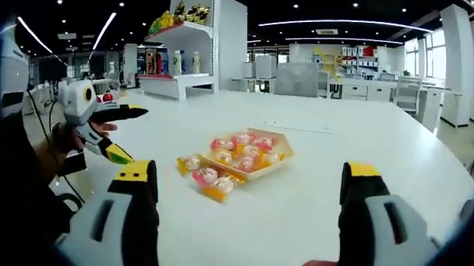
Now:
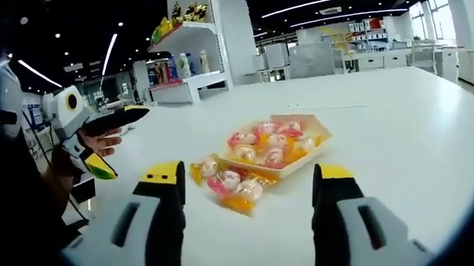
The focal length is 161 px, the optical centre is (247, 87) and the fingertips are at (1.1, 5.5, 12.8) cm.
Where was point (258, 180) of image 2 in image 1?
[231, 179]
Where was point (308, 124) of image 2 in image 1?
[278, 141]
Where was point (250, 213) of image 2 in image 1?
[223, 202]
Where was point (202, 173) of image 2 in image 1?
[187, 167]
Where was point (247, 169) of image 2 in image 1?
[224, 169]
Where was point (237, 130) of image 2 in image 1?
[219, 136]
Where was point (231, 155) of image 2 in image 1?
[212, 156]
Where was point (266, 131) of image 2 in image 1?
[243, 142]
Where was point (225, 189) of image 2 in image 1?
[206, 182]
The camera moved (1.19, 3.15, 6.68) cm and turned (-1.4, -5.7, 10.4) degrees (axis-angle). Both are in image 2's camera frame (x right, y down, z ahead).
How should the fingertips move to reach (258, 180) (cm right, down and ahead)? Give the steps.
Same point in image 1: (231, 179)
Lens distortion: too large to triangulate
Depth by eye ≈ 19.0 cm
Right of the camera ≈ 1.4 cm
Down from the camera ≈ 12.5 cm
From the fingertips = (right, down, depth) - fingertips = (1.4, 12.5, 19.0) - (1.1, 5.5, 12.8) = (0.3, 7.0, 6.2) cm
Is that point where the fingertips would close? no
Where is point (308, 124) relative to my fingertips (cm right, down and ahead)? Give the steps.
Same point in image 1: (278, 141)
Lens distortion: small
With the camera's turn undone = (278, 141) rotated by (1.4, 5.7, -10.4) degrees = (304, 130)
Shift in y = 130 - 124 = 6 px, too small to triangulate
Depth by eye ≈ 33.1 cm
Right of the camera ≈ 13.4 cm
Down from the camera ≈ 8.1 cm
From the fingertips = (right, down, depth) - fingertips = (13.4, 8.1, 33.1) - (1.1, 5.5, 12.8) = (12.3, 2.6, 20.3) cm
Is that point where the fingertips would close? no
